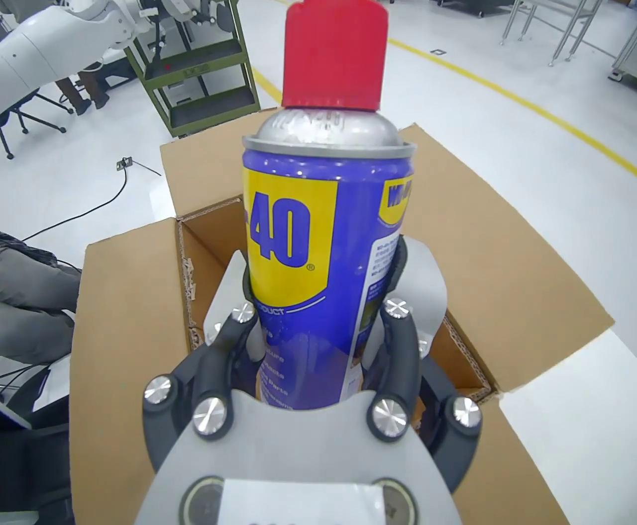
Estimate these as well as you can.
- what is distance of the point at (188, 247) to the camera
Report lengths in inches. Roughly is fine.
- 12 inches.
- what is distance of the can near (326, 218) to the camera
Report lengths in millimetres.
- 72 millimetres.
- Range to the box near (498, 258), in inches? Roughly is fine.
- 9 inches.
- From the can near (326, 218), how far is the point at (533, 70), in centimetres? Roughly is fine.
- 320 centimetres.
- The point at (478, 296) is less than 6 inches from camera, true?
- No.
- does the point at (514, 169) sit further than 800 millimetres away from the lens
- Yes.
